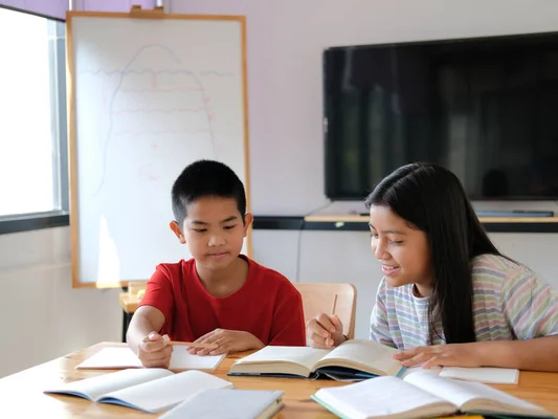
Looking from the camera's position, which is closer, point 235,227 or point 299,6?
point 235,227

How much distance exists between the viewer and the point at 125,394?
3.74 ft

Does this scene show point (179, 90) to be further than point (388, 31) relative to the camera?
No

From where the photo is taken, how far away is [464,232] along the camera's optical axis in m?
1.52

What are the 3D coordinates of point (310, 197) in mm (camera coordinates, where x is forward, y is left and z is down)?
(3679, -161, -62)

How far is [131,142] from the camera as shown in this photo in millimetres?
2875

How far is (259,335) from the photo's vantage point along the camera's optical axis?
5.76 ft

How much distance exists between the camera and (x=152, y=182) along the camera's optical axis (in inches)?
114

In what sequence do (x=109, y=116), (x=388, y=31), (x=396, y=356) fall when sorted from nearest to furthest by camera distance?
1. (x=396, y=356)
2. (x=109, y=116)
3. (x=388, y=31)

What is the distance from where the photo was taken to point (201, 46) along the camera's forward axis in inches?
115

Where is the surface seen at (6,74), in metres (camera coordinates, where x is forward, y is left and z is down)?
(2.94, 1.12, -0.55)

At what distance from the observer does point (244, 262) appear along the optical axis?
6.04ft

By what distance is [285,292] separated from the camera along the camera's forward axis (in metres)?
1.77

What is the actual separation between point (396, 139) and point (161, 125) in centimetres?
114

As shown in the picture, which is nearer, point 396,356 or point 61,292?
point 396,356

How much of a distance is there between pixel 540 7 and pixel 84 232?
2.22 meters

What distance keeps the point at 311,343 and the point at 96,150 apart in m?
1.65

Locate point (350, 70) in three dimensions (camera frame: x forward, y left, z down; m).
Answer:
(3.45, -0.34, -0.67)

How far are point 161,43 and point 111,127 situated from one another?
40 centimetres

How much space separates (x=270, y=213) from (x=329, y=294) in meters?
1.81

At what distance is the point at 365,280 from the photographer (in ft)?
11.8

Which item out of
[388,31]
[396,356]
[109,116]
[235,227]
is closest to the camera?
[396,356]

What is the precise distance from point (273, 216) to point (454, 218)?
7.39ft
